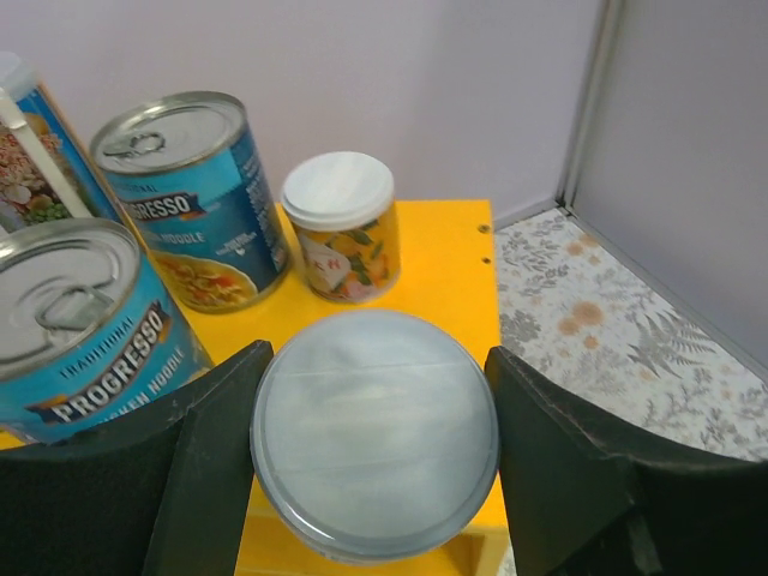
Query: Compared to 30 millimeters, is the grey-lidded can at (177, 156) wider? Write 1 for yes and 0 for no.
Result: 1
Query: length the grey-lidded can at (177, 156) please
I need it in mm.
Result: 134 millimeters
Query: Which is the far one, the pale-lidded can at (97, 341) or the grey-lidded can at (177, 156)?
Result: the grey-lidded can
